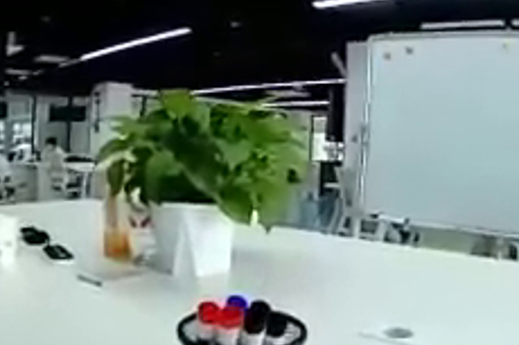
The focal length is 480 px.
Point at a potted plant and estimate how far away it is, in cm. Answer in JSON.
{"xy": [208, 165], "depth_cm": 75.8}
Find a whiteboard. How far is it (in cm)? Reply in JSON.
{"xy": [474, 120], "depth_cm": 125.5}
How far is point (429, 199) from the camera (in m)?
1.359
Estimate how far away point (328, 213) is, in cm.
460.7
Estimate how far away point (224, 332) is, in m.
0.280
